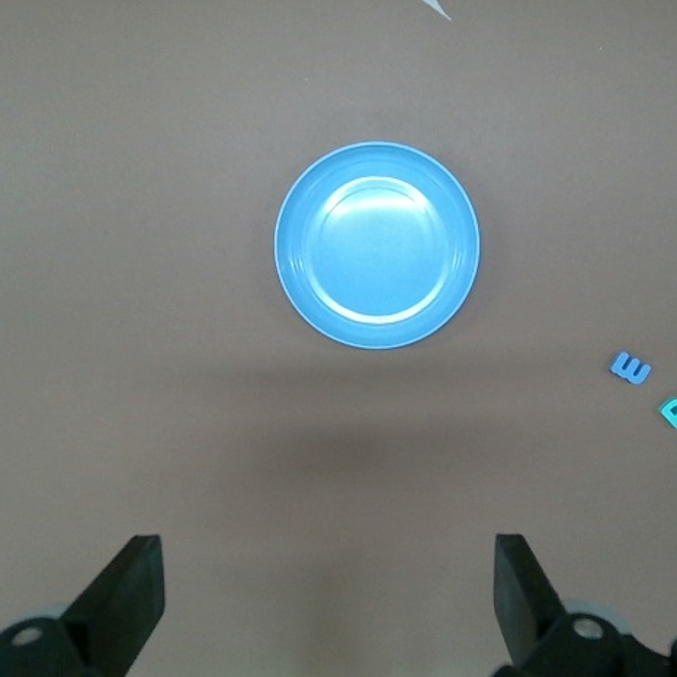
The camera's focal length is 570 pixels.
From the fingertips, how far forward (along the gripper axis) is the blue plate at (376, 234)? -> About 15.8 in, forward only.
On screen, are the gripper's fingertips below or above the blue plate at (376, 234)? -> In the image, the gripper's fingertips are below the blue plate at (376, 234).
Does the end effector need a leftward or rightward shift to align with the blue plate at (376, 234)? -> Right.
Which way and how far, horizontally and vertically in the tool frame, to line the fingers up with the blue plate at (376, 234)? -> It's 0.8 in to the right and 4.9 in up in the gripper's frame.
